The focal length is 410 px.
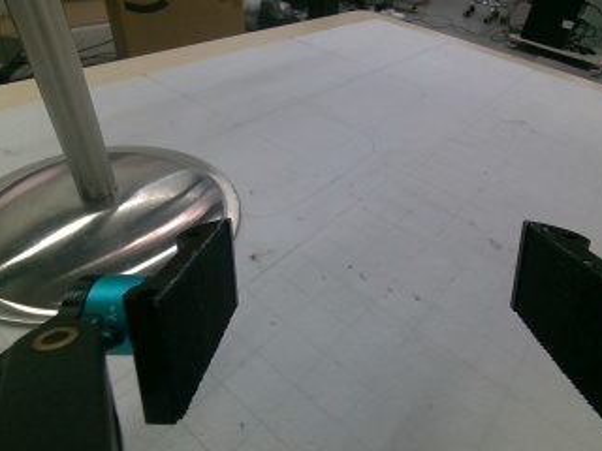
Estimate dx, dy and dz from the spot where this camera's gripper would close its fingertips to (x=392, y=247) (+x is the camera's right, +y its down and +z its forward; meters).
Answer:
(0.034, 0.006, 0.125)

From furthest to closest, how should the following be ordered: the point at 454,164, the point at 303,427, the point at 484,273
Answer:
the point at 454,164, the point at 484,273, the point at 303,427

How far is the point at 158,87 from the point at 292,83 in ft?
0.408

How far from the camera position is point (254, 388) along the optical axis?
0.545ft

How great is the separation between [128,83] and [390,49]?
32.1 centimetres

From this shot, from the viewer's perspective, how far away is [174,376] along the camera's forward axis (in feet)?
0.245

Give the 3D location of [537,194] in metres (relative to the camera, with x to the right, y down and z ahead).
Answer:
(0.177, -0.023, 0.291)

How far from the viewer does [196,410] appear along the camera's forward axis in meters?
0.158

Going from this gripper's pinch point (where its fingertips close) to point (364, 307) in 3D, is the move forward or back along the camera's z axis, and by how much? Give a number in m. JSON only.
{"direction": "forward", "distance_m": 0.090}

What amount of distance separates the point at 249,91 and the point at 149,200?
184 millimetres

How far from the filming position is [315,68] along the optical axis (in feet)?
1.452

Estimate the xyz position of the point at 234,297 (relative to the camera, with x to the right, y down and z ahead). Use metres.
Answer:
(-0.018, 0.020, 0.116)

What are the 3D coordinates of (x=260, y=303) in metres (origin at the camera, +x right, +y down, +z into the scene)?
(-0.019, 0.037, 0.198)

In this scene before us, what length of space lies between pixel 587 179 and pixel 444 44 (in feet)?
1.093

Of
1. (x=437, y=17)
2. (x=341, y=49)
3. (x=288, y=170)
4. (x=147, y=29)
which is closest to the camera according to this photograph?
(x=288, y=170)

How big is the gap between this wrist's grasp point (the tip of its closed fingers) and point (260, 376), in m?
0.089

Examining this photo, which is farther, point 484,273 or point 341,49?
point 341,49

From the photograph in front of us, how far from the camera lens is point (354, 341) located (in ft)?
0.609

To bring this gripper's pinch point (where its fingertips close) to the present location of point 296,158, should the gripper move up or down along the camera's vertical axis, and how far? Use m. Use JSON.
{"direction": "up", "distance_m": 0.055}

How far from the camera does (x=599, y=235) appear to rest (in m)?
0.259

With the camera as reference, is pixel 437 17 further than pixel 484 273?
Yes

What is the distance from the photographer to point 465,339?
0.622 feet

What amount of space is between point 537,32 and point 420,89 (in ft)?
8.652

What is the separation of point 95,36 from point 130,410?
2435 mm

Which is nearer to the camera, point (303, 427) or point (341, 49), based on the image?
point (303, 427)

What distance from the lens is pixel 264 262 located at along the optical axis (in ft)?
0.720

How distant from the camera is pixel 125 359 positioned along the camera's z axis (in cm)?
17.2
